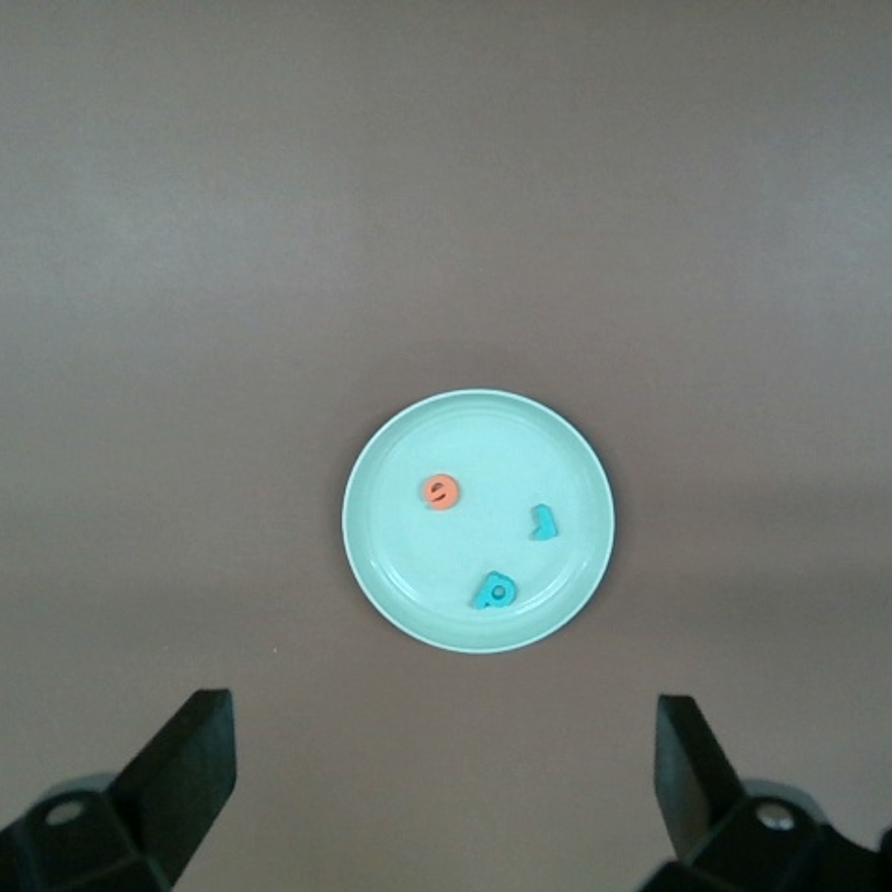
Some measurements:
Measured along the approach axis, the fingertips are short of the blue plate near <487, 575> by 380 mm.
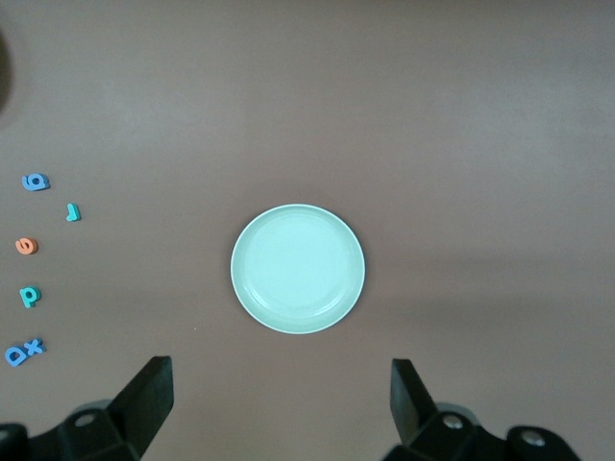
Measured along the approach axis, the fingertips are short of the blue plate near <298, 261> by 402 mm.
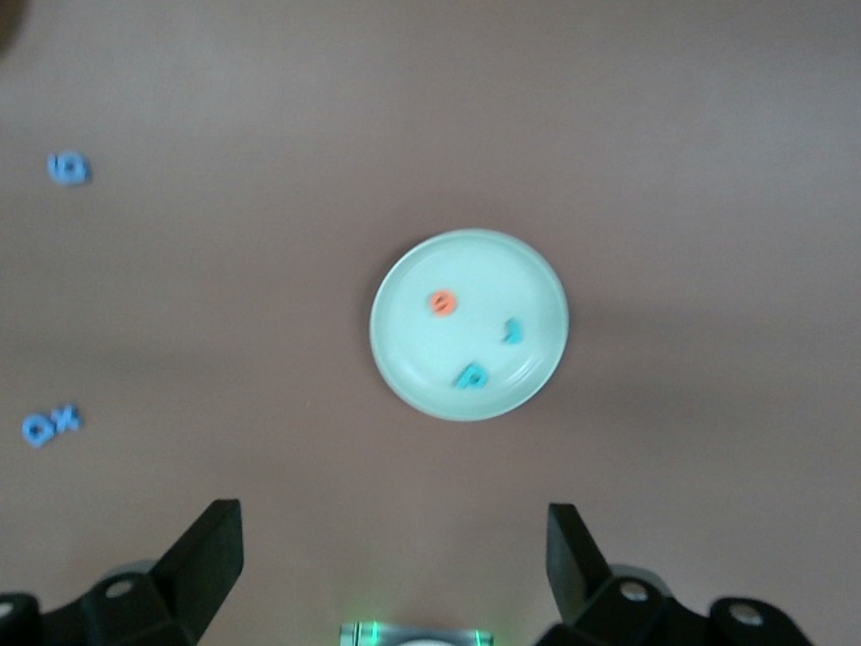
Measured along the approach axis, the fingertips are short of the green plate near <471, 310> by 380 mm.
